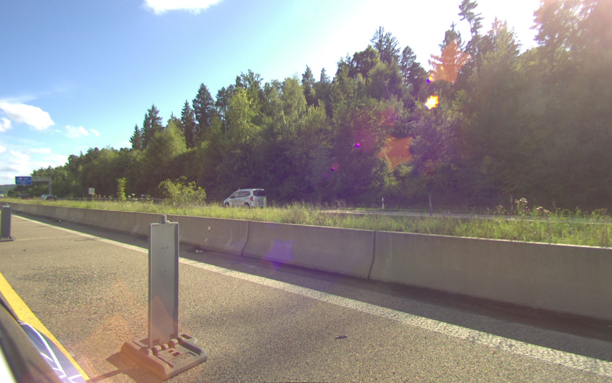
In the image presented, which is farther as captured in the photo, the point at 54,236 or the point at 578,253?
the point at 54,236

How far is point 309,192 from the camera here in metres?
35.9

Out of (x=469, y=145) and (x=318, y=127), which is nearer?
(x=469, y=145)

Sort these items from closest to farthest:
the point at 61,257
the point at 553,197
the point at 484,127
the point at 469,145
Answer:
the point at 61,257, the point at 553,197, the point at 469,145, the point at 484,127

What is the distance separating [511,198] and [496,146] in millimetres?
4436

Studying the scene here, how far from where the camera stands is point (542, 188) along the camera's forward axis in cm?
2240

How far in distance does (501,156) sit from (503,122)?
8.35ft

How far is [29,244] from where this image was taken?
33.3 ft

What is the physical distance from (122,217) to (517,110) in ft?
87.6

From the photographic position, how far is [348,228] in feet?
19.5

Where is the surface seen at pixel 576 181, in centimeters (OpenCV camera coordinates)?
(1741, -55, 2013)

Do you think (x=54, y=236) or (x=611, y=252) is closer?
(x=611, y=252)

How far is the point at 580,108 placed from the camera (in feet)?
67.7

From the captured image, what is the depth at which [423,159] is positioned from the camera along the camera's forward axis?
28.4 m

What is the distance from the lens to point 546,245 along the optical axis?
13.0 ft

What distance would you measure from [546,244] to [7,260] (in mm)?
10804

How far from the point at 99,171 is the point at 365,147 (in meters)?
74.5

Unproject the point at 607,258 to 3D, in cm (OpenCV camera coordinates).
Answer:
(348, 75, 362)

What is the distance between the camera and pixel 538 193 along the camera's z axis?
21944 mm

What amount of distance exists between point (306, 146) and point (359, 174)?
618cm

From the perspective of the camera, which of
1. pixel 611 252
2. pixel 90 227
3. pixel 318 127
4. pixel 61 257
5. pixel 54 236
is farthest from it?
pixel 318 127

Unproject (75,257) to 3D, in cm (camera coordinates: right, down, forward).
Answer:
(-551, 159, 776)

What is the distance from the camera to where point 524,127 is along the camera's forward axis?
77.8ft
